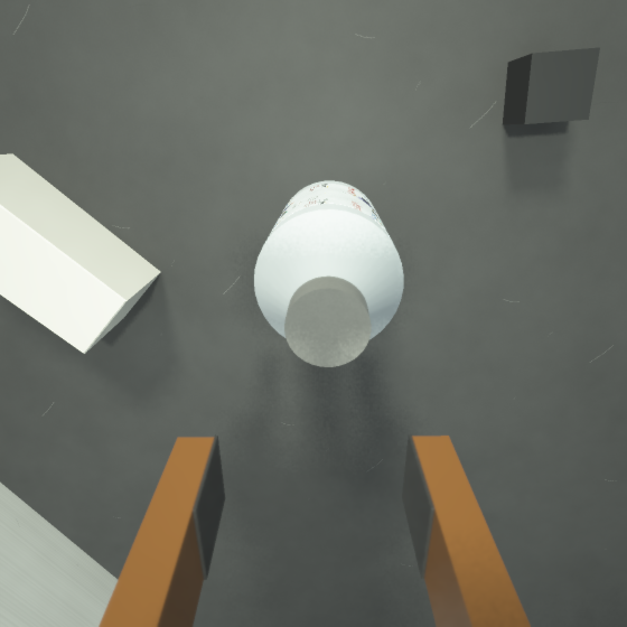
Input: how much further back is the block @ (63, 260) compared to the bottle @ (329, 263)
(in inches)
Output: 3.1 in
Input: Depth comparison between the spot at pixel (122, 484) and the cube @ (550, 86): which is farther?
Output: the spot at pixel (122, 484)
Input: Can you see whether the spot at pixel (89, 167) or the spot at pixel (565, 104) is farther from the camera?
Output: the spot at pixel (89, 167)
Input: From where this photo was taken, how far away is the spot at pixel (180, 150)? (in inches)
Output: 10.8 in
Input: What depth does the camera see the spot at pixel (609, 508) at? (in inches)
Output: 14.7 in
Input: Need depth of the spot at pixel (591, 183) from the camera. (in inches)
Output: 10.7 in
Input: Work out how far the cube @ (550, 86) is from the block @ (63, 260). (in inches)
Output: 10.8 in
